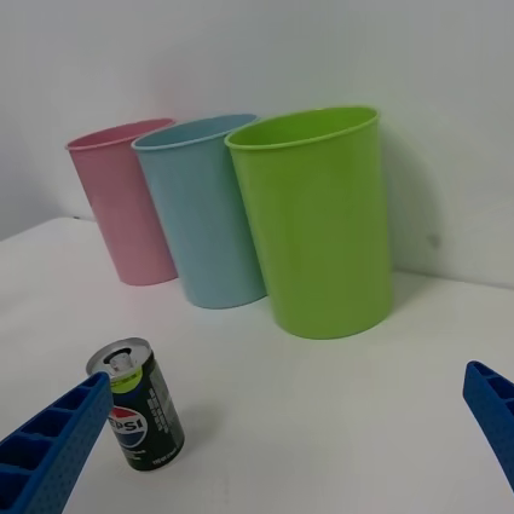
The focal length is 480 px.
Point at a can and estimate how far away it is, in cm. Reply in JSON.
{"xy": [138, 406], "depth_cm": 37.4}
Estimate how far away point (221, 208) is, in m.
0.57
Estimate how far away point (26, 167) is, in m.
1.17
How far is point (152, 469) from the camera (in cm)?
40.1
